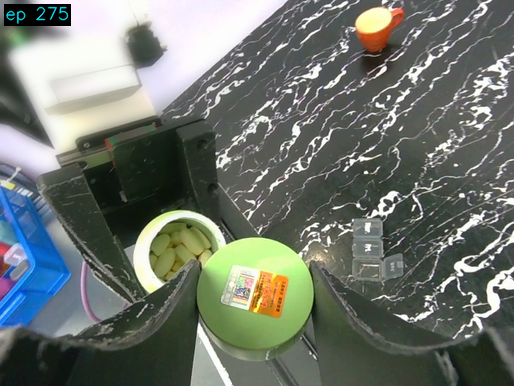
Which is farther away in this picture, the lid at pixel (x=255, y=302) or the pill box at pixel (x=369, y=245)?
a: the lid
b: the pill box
b
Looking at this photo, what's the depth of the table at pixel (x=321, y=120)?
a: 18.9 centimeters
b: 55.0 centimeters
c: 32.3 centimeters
b
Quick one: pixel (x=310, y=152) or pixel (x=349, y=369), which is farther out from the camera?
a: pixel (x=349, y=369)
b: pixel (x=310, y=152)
b
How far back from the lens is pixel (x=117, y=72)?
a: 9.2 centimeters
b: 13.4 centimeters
b
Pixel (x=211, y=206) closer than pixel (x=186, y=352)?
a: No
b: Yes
a
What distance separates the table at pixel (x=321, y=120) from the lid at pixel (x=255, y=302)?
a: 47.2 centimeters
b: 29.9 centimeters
a
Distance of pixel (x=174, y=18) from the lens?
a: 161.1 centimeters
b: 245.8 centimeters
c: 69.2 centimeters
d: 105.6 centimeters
c
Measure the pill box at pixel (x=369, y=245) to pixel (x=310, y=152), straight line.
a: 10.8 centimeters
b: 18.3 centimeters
b
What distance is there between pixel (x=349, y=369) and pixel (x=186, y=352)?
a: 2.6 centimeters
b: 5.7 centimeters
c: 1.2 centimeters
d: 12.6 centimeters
b
